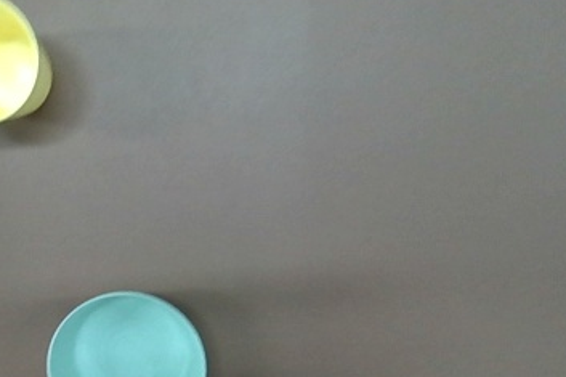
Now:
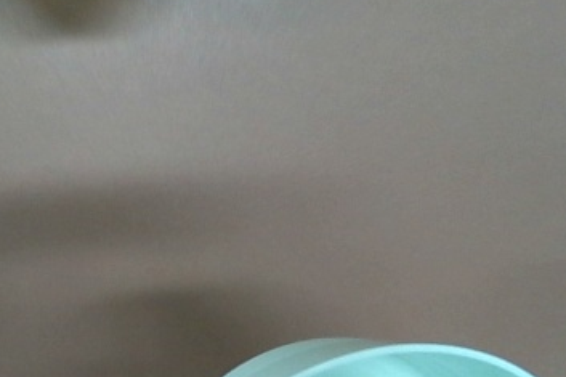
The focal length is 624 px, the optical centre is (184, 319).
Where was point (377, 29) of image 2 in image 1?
[207, 120]
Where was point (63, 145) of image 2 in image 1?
[21, 190]
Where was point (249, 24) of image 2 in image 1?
[127, 120]
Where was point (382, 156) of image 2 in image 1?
[219, 197]
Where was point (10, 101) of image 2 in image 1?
out of view
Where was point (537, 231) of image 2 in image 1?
[335, 247]
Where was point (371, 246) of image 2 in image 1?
[218, 254]
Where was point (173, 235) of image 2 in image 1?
[89, 245]
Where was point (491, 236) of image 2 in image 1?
[301, 249]
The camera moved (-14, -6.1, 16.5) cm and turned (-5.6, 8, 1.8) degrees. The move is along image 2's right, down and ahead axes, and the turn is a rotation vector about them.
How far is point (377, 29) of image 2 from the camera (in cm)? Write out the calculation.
Same point in image 1: (207, 120)
Lens distortion: small
With the camera's turn undone = (207, 120) rotated by (5.6, -8, -1.8) degrees = (111, 50)
Disparity in x = 111 − 377 = -266 px
Pixels from centre = 111 − 184 = -73 px
Depth = (focal length × move right − pixels from centre × move ahead) ÷ disparity = (624 × (-14) − (-73) × 16.5) ÷ (-266) = (-8736 − (-1204.5)) ÷ (-266) = -7531.5 ÷ (-266) = 28.3 cm
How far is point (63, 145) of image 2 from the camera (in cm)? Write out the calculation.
Same point in image 1: (21, 190)
Lens distortion: small
With the camera's turn undone = (21, 190) rotated by (5.6, -8, -1.8) degrees = (-87, 124)
Disparity in x = -87 − 63 = -150 px
Pixels from centre = -87 − 184 = -271 px
Depth = (focal length × move right − pixels from centre × move ahead) ÷ disparity = (624 × (-14) − (-271) × 16.5) ÷ (-150) = (-8736 − (-4471.5)) ÷ (-150) = -4264.5 ÷ (-150) = 28.4 cm
